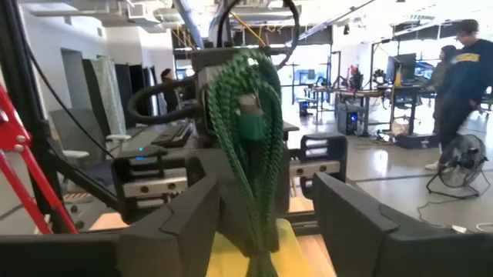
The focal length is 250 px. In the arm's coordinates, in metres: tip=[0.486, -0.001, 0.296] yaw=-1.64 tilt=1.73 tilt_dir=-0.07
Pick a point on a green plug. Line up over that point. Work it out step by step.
Green plug: pixel (250, 122)
Going straight down, the gripper lands at: (268, 182)
Error right in the image ≈ -0.007 m
Error up in the image ≈ -0.006 m (measured in the arm's xy plane; from this camera angle, the point appears above the landing spot)
Image right, in the arm's axes = (cos(yaw), sin(yaw)) = (cos(-1.64), sin(-1.64)) = (-0.069, -0.998)
Image up, in the arm's axes = (-sin(yaw), cos(yaw)) = (0.998, -0.069)
Move = error right × image right + error up × image up = -0.007 × (-0.069, -0.998) + (-0.006) × (0.998, -0.069) = (-0.006, 0.007) m
Goal = tip + move = (0.486, -0.001) + (-0.006, 0.007) = (0.480, 0.006) m
Length of the move = √((-0.006)² + 0.007²) = 0.009 m
Lined up before moving (within 0.02 m)? 0.009 < 0.02, so yes
